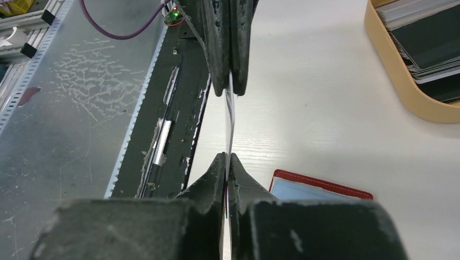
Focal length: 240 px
Which side of the fingers is the tan tray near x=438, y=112 on, and how far over? Roughly is fine.

right by 20 cm

Forward gap along the gripper's axis between gripper tips and the tan tray? Roughly is fine.

7 cm

